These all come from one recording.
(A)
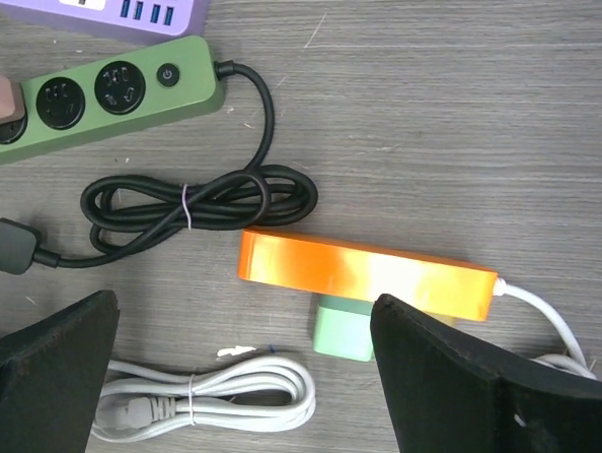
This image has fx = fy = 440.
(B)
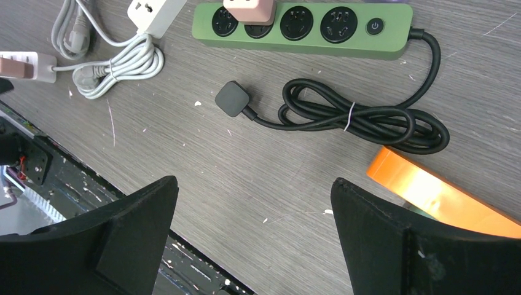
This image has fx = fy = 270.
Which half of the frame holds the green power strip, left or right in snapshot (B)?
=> right
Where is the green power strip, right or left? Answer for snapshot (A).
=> left
